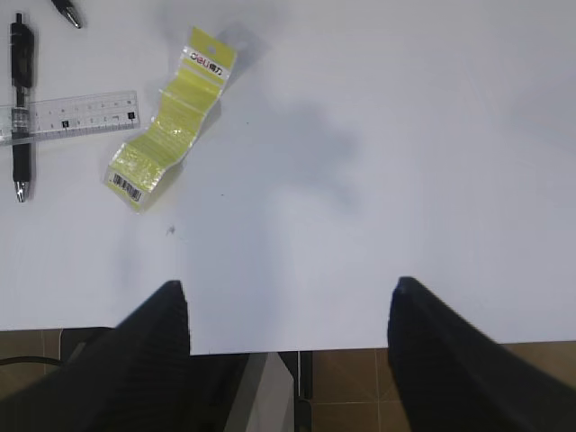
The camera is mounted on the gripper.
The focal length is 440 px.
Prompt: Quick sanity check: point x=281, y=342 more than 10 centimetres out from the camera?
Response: yes

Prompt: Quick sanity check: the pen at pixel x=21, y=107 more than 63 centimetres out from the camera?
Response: no

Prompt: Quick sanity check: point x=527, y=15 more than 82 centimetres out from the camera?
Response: no

